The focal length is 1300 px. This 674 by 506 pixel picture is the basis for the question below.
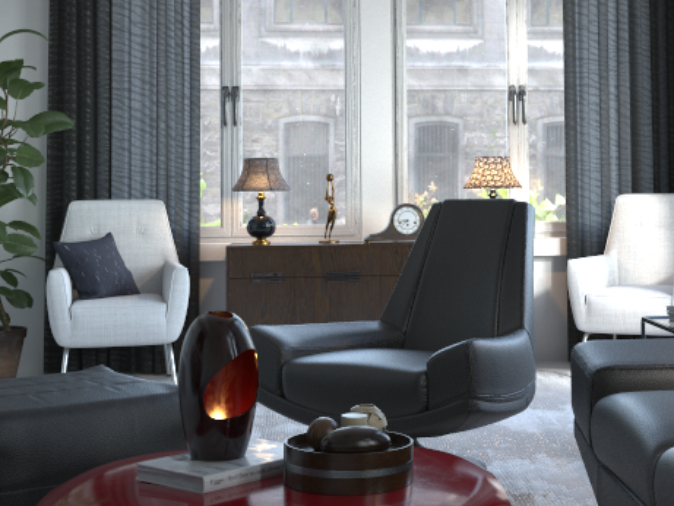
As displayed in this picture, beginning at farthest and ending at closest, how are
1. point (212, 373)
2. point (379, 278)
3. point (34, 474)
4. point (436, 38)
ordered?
point (436, 38), point (379, 278), point (34, 474), point (212, 373)

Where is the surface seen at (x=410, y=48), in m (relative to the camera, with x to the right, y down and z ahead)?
(0.36, -1.02, 6.40)

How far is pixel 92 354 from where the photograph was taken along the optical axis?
632 cm

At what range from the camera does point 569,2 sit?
6227mm

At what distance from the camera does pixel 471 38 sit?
6.40m

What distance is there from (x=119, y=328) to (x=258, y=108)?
1.39 m

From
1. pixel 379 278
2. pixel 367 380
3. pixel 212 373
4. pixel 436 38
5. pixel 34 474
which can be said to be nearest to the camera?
pixel 212 373

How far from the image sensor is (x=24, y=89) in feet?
18.6

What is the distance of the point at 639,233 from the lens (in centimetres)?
613

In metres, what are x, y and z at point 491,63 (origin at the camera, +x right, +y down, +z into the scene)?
(0.77, -0.95, 6.40)

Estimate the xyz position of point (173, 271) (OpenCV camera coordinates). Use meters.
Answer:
(-0.70, 0.07, 5.67)

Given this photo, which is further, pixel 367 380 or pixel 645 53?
pixel 645 53

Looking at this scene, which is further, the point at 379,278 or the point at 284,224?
the point at 284,224

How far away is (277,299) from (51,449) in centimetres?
290

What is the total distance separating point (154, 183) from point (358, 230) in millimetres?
1012

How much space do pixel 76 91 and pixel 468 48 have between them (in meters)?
1.91

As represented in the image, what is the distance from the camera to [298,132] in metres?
6.41

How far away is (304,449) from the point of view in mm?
2509

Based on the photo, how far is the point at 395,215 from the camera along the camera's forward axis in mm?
6014

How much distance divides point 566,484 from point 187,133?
3.16 m

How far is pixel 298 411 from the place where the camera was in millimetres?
3814

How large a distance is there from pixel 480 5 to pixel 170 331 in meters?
2.23

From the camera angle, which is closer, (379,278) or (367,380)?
(367,380)
